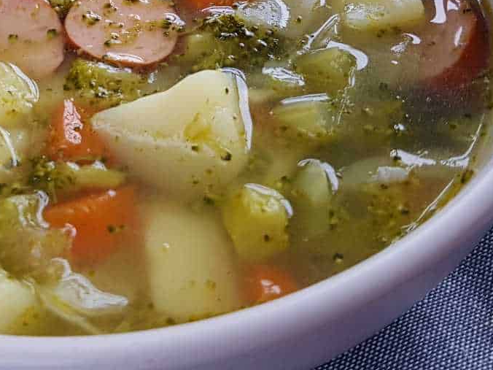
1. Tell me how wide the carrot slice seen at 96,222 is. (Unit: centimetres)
1.7 centimeters
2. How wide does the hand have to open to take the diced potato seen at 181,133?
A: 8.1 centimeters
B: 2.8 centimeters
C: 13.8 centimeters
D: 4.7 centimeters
B: 2.8 centimeters
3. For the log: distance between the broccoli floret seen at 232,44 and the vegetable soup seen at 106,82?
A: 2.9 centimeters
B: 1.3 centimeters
A: 2.9 centimeters
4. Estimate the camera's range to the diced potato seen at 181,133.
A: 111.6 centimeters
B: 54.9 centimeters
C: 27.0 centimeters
C: 27.0 centimeters
